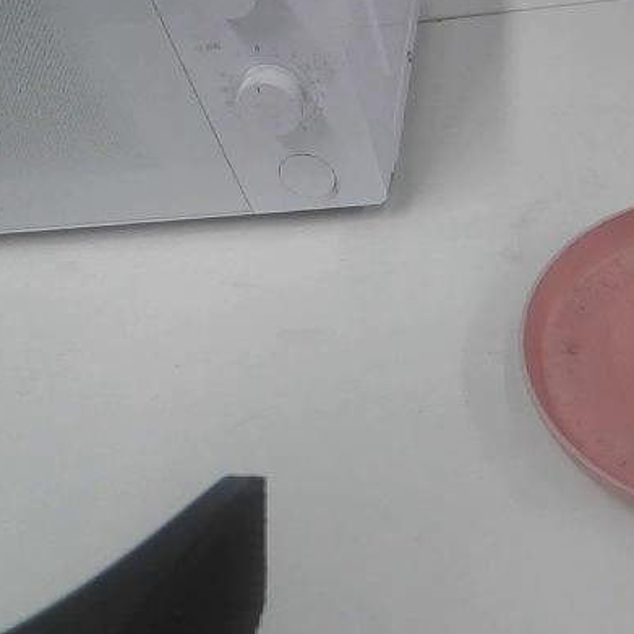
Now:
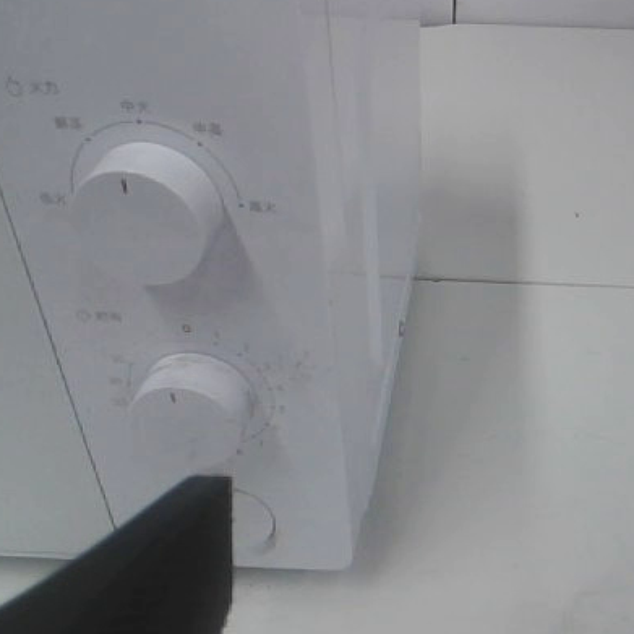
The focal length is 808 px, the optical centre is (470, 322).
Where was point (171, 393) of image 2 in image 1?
[257, 87]
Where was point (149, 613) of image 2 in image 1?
on the gripper
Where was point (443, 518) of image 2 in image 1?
[446, 174]
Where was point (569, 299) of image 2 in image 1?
[542, 18]
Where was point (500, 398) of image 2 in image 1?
[486, 97]
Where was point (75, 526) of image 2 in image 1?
[219, 192]
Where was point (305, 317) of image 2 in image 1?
[323, 30]
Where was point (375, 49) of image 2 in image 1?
out of view
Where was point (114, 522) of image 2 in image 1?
[241, 187]
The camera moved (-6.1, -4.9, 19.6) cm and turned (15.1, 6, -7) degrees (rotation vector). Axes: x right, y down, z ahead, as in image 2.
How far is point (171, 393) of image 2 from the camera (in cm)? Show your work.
Match in image 1: (257, 87)
Lens distortion: small
Corrected for the turn = (257, 87) rotated by (-15.1, -6, 7) degrees = (193, 273)
Disparity in y = 273 - 393 = -120 px
Pixels from centre = 273 - 322 = -49 px
Depth = (focal length × move down - pixels from centre × move ahead) / disparity = (808 × (-4.9) - (-49) × 19.6) / (-120) = (-3959.2 - (-960.4)) / (-120) = -2998.8 / (-120) = 25.0 cm
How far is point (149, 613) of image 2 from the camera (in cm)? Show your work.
Match in image 1: it moves with the camera, so can't triangulate
Depth by eye ≈ 9.1 cm
